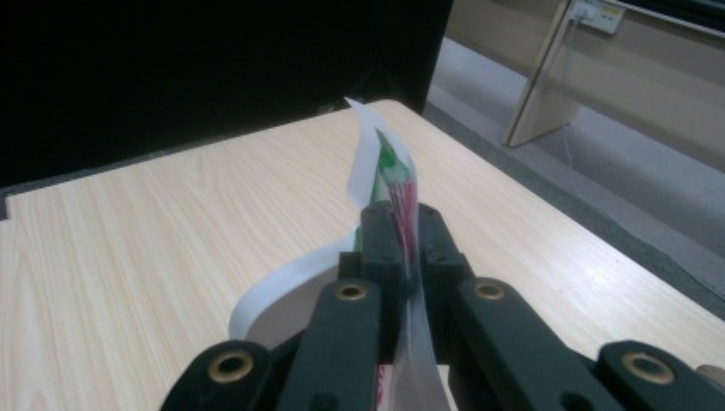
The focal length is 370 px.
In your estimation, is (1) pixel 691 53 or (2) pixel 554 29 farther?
(2) pixel 554 29

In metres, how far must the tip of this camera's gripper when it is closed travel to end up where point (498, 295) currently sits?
0.045

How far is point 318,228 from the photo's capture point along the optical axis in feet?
1.310

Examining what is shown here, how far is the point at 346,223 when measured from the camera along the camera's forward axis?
410 millimetres

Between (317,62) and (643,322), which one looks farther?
(317,62)

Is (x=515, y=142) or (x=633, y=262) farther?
(x=515, y=142)

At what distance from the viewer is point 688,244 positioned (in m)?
1.478

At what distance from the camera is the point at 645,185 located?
1.733 m

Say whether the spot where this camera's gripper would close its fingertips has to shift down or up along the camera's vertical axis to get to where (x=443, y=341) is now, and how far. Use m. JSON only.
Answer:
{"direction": "down", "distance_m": 0.021}

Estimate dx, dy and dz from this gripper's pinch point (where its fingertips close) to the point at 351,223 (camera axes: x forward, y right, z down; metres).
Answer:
(0.298, -0.020, 0.010)

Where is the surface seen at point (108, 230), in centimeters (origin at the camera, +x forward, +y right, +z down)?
(36.5, -25.0, 2.3)

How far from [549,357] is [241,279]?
32.1 centimetres

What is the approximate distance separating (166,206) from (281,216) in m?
0.122

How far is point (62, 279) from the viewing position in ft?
1.055

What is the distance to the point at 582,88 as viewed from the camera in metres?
1.473

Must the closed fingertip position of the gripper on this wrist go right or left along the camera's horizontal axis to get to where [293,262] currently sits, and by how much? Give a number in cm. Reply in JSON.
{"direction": "left", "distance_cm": 3.5}

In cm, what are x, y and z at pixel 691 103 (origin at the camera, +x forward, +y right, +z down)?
(122.4, 109.8, -34.3)

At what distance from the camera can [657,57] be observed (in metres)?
1.245

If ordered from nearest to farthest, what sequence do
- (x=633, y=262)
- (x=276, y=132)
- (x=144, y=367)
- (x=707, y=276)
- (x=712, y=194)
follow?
(x=144, y=367) → (x=633, y=262) → (x=276, y=132) → (x=707, y=276) → (x=712, y=194)

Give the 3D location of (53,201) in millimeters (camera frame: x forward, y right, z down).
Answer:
(386, -322, -6)

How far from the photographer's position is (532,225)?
44.6 cm

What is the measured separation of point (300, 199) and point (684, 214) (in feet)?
6.208

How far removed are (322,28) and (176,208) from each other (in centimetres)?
63.6

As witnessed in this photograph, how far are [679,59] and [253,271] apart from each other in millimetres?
1528

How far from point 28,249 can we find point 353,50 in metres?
0.829

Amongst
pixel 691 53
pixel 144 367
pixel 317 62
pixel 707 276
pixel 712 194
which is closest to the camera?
pixel 144 367

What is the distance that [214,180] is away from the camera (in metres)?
0.435
